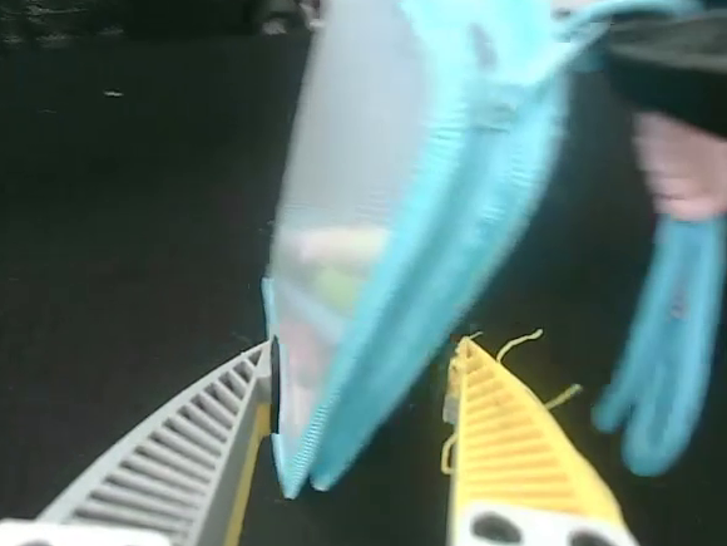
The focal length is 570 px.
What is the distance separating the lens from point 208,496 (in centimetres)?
8.6

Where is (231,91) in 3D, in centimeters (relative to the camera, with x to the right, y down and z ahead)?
(-10.4, -14.3, 43.9)

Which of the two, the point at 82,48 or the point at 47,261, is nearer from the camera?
the point at 47,261

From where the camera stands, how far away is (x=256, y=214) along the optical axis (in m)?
0.364

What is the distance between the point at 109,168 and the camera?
380mm

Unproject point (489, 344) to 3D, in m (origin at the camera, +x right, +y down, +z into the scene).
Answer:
(0.069, 0.039, 0.321)

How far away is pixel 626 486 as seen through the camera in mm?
279

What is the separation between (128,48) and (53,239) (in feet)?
0.681

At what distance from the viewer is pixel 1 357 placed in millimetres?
292

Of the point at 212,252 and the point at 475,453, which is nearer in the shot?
the point at 475,453

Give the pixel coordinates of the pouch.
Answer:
(375, 152)

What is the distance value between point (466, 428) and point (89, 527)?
0.203 ft

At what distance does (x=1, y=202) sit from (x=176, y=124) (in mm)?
127

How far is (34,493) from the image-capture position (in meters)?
0.254

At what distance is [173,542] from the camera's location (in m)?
0.076

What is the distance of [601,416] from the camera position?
0.985 ft

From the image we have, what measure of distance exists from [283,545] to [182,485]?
0.184 m

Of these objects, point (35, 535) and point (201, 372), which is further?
point (201, 372)
